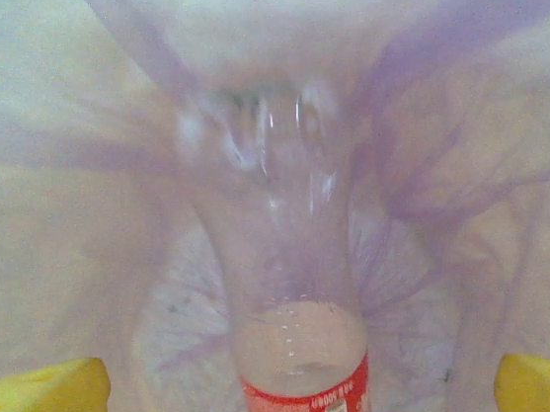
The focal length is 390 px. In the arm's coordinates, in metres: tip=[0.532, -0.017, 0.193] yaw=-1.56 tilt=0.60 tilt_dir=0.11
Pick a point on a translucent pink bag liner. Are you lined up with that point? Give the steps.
Translucent pink bag liner: pixel (467, 242)
Spot straight below the gripper: (317, 321)
Gap right in the image ≈ 0.103 m
Gap up in the image ≈ 0.053 m
Image right, in the arm's axes = (cos(yaw), sin(yaw)) = (cos(-1.56), sin(-1.56)) = (0.011, -1.000)
Image up, in the arm's axes = (-sin(yaw), cos(yaw)) = (1.000, 0.011)
Move = gap right * image right + gap up * image up = 0.103 * (0.011, -1.000) + 0.053 * (1.000, 0.011) = (0.054, -0.102) m
New position = tip + move = (0.532, -0.017) + (0.054, -0.102) = (0.586, -0.119) m
Length of the move = sqrt(0.054^2 + (-0.102)^2) = 0.115 m
Lined up (within 0.02 m)? 0.115 >= 0.02, so no
